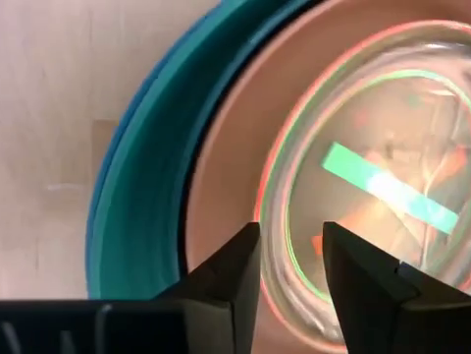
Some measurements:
Gripper frame: the teal plate at [140, 177]'s up/down offset from the tool axis (mm)?

20mm up

You're trying to reach the teal plate at [140, 177]. Move left or right?

Left

